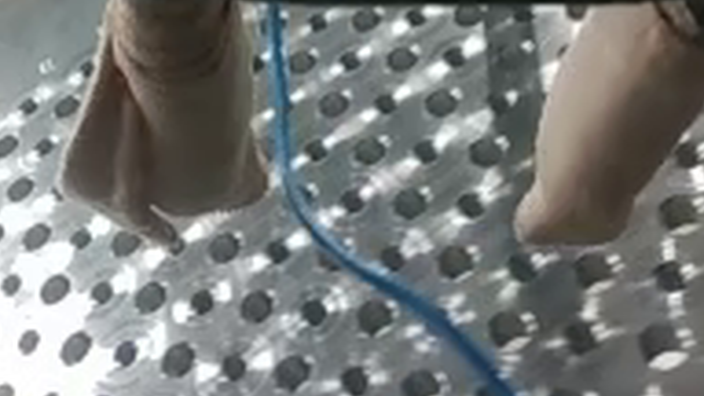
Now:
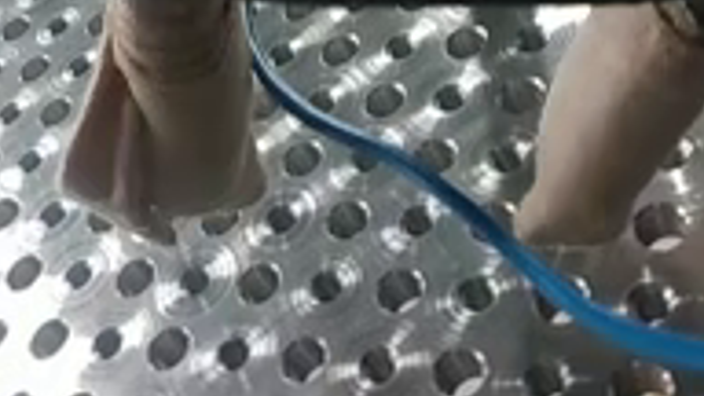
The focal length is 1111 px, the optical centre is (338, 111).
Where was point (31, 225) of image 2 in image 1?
[80, 301]
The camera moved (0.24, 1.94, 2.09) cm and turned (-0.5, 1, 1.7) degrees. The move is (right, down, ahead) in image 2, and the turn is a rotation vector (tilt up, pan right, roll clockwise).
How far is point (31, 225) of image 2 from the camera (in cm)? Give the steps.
In image 1: (80, 301)
Lens distortion: small
Corrected for the turn = (80, 301) rotated by (0.5, -1, -1.7) degrees = (66, 300)
Parallax in y = 300 - 225 = 75 px
Pixels from centre = 300 - 111 = 189 px
Depth = (focal length * move down - pixels from centre * move ahead) / parallax = (1111 * 1.94 - 189 * 2.09) / 75 = (2155.34 - 395.01) / 75 = 1760.33 / 75 = 23.5 cm
